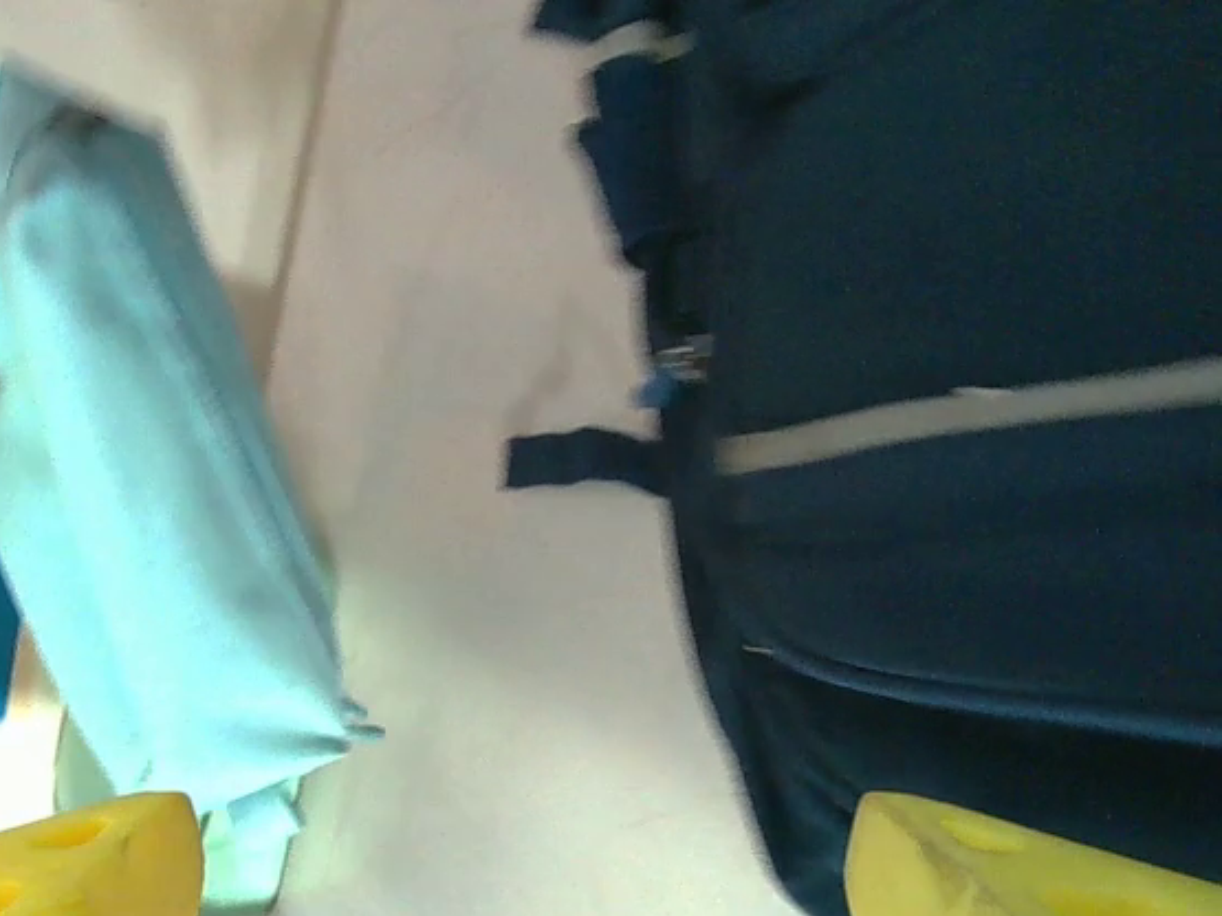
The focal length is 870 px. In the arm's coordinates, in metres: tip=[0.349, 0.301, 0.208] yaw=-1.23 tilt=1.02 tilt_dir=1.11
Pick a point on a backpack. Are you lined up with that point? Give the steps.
Backpack: pixel (917, 225)
Where the gripper would land if lowered vertically: (928, 785)
Error right in the picture ~ 0.004 m
Error up in the picture ~ 0.113 m
Picture right, in the arm's axes = (cos(yaw), sin(yaw)) = (cos(-1.23), sin(-1.23)) = (0.334, -0.942)
Picture up, in the arm's axes = (-sin(yaw), cos(yaw)) = (0.942, 0.334)
Move = error right * picture right + error up * picture up = 0.004 * (0.334, -0.942) + 0.113 * (0.942, 0.334) = (0.108, 0.034) m
Target = tip + move = (0.349, 0.301) + (0.108, 0.034) = (0.457, 0.335) m
Length of the move = sqrt(0.108**2 + 0.034**2) = 0.113 m
Lined up (within 0.02 m)? 0.113 >= 0.02, so no
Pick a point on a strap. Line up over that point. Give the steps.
Strap: pixel (549, 461)
Where the gripper would land if lowered vertically: (928, 785)
Error right in the picture ~ -0.199 m
Error up in the picture ~ 0.119 m
Picture right, in the arm's axes = (cos(yaw), sin(yaw)) = (cos(-1.23), sin(-1.23)) = (0.334, -0.942)
Picture up, in the arm's axes = (-sin(yaw), cos(yaw)) = (0.942, 0.334)
Move = error right * picture right + error up * picture up = -0.199 * (0.334, -0.942) + 0.119 * (0.942, 0.334) = (0.046, 0.227) m
Target = tip + move = (0.349, 0.301) + (0.046, 0.227) = (0.395, 0.528) m
Length of the move = sqrt(0.046**2 + 0.227**2) = 0.232 m
Lined up to begin with (within 0.02 m)? 0.232 >= 0.02, so no
